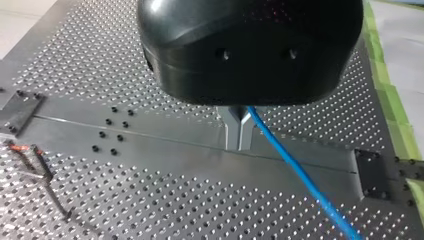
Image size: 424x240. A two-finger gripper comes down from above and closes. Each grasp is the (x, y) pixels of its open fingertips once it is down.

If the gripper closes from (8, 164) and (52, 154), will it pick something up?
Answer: Yes

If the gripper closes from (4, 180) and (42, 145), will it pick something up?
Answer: Yes

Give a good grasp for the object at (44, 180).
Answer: [[6, 153], [53, 170]]

